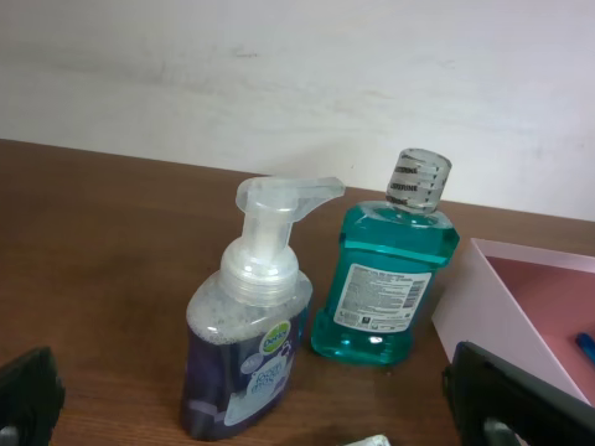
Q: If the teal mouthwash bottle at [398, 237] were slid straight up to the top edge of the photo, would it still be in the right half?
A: Yes.
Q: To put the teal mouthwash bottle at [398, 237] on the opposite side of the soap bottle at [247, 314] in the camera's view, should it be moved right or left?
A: Left.
